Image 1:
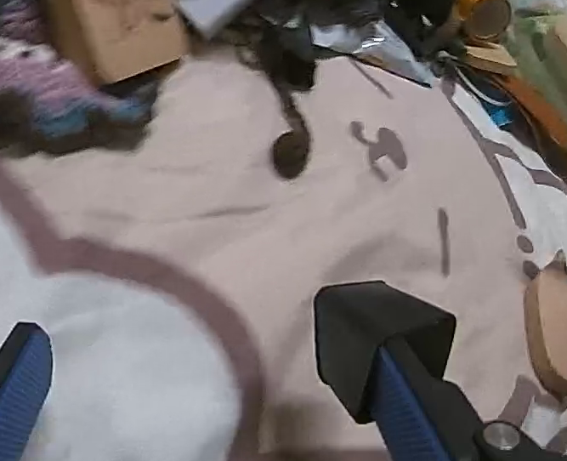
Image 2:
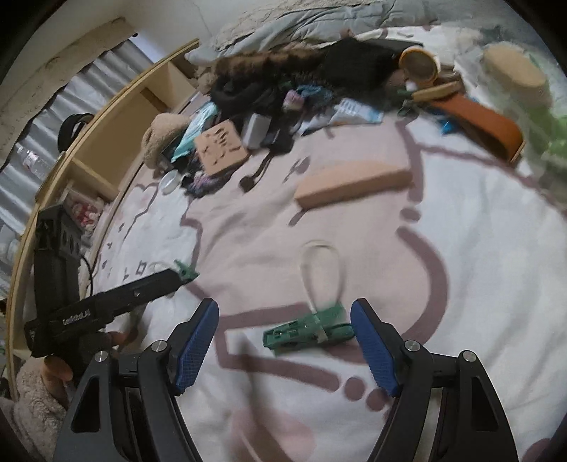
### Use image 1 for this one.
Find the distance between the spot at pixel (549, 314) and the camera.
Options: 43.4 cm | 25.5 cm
25.5 cm

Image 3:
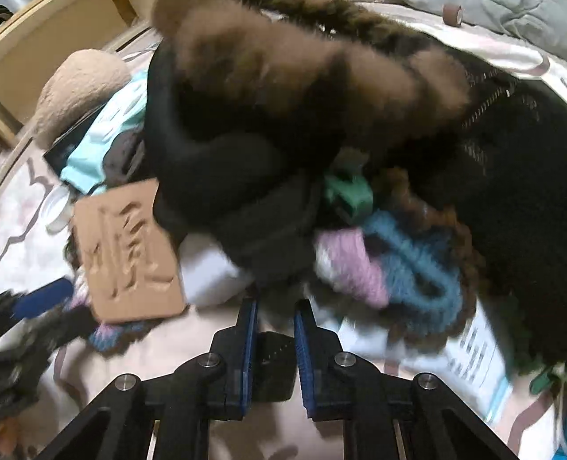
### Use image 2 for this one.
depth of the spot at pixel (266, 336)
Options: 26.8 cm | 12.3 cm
12.3 cm

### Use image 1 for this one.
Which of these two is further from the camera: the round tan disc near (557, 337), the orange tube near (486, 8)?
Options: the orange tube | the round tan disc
the orange tube

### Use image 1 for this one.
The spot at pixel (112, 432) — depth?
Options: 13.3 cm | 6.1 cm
13.3 cm

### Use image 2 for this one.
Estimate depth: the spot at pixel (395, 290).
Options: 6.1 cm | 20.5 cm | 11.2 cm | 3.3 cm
11.2 cm

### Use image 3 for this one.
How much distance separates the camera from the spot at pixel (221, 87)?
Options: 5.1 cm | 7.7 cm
7.7 cm

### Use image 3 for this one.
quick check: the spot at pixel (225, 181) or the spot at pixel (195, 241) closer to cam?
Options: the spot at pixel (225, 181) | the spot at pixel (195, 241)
the spot at pixel (225, 181)

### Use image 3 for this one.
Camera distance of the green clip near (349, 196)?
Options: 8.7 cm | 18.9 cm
8.7 cm

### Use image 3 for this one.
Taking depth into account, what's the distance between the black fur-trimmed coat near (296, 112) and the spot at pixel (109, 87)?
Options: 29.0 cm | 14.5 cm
29.0 cm

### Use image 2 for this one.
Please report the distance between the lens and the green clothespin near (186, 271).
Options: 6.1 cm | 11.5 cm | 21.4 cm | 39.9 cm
21.4 cm

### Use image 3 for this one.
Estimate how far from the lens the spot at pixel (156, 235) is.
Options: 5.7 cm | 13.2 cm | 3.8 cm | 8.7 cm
13.2 cm

